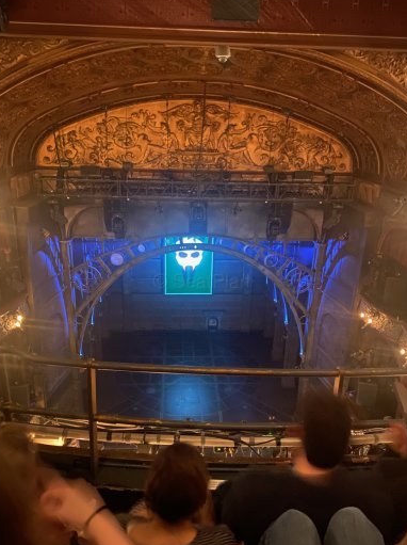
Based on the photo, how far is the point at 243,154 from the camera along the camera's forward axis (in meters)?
9.85

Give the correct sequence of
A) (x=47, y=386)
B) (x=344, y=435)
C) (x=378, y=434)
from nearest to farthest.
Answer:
(x=344, y=435)
(x=378, y=434)
(x=47, y=386)

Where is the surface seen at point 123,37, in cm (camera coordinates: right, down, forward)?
(-84, -244, 505)

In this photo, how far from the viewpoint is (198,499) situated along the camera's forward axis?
1.83 meters

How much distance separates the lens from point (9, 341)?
9.15m

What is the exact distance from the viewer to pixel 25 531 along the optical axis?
0.99 m

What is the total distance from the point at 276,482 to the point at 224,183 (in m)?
8.12

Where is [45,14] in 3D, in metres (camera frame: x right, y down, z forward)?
(-1.59, -2.58, 4.87)

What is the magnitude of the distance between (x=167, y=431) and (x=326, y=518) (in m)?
2.09

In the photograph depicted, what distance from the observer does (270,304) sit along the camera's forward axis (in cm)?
1580

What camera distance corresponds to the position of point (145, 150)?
9.80 metres

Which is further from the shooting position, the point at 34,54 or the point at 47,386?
the point at 47,386

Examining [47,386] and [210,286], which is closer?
[47,386]

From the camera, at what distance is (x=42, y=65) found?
638 cm

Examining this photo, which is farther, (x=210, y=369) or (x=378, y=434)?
(x=378, y=434)

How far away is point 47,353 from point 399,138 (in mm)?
8122

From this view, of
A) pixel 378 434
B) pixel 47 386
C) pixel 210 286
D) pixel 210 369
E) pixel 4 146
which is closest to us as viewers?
pixel 210 369

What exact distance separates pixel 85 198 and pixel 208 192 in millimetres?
2629

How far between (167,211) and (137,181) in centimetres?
114

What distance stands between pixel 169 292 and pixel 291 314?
3.82 metres

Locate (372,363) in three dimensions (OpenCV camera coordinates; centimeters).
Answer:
(345, 185, 964)

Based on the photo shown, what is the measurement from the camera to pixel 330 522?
6.24ft

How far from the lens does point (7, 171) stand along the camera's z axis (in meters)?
8.97
